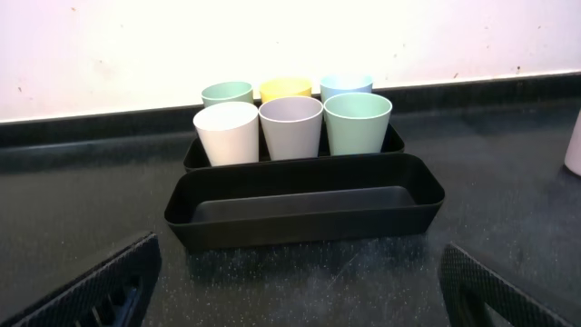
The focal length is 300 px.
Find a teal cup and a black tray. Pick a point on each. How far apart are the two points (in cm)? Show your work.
Teal cup: at (354, 121), depth ≈ 31.1 cm
Black tray: at (348, 196), depth ≈ 33.4 cm
Difference in the image plane ≈ 8.2 cm
Depth difference = 33.4 − 31.1 = 2.3 cm
Distance = √(difference in the image plane² + depth difference²) = √(8.2² + 2.3²) = 8.5 cm
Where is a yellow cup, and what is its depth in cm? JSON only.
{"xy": [297, 83], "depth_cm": 43.2}
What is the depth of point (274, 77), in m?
0.466
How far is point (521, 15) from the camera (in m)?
0.435
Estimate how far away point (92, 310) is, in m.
0.068
